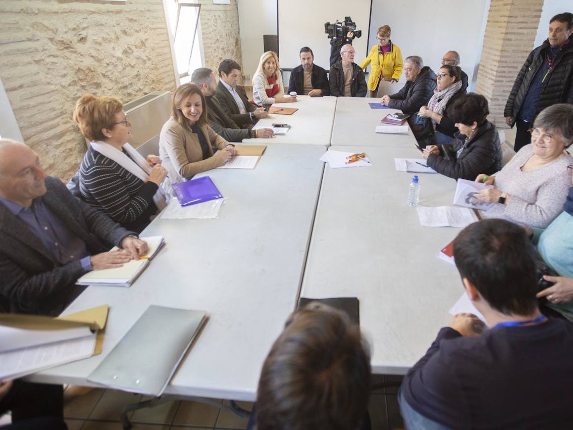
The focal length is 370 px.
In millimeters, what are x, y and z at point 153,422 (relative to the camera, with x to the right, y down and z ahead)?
(-649, 1011, 1813)

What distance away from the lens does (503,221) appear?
1102 millimetres

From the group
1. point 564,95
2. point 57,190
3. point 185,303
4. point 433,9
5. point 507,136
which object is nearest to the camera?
point 185,303

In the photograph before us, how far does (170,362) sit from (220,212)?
3.43ft

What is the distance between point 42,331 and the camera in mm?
1195

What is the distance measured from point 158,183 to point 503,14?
18.6 feet

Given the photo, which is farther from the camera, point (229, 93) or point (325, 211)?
point (229, 93)

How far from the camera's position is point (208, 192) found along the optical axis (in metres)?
2.29

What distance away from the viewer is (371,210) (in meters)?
2.11

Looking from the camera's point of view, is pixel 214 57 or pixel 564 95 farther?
pixel 214 57

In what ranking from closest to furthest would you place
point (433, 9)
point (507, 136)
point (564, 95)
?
point (564, 95) → point (507, 136) → point (433, 9)

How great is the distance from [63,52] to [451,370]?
3359mm

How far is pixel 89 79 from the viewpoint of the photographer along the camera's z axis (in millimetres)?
3250

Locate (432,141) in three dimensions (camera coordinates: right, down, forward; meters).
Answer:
(1.54, -0.77, 3.89)

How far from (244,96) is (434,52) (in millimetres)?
4676

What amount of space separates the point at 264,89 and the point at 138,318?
3672 millimetres

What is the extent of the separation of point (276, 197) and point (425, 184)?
0.99 m

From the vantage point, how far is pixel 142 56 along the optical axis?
415 centimetres

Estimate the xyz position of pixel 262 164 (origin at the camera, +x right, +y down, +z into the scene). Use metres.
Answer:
(-0.18, -0.37, 2.76)

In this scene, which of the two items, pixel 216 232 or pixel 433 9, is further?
pixel 433 9

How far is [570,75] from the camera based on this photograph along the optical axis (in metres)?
3.40

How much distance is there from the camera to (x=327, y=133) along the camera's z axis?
3445 mm

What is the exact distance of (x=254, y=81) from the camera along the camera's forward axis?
4.45m
